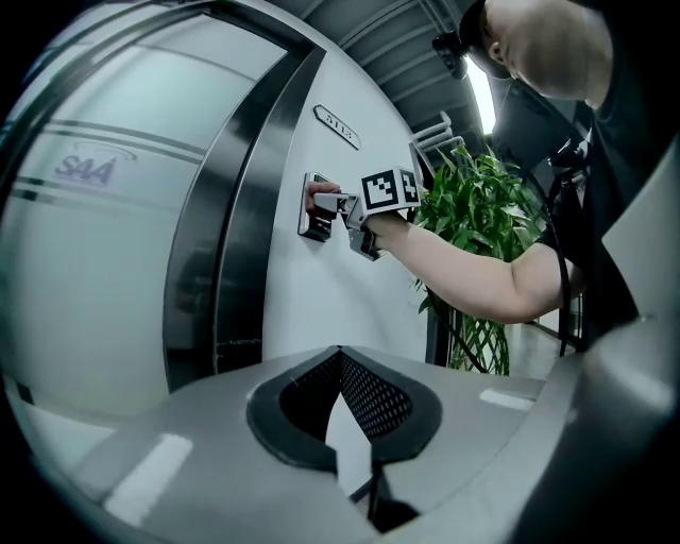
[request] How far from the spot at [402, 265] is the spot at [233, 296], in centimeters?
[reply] 71.3
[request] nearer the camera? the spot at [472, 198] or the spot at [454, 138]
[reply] spot at [472, 198]
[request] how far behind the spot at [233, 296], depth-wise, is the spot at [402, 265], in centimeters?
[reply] 51.9
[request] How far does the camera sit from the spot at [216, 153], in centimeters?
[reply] 25.2
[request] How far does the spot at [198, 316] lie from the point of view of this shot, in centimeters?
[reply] 21.7
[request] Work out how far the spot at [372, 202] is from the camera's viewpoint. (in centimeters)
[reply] 23.3
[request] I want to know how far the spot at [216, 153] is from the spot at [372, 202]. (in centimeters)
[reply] 35.7
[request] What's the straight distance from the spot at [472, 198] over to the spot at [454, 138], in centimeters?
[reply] 178.6
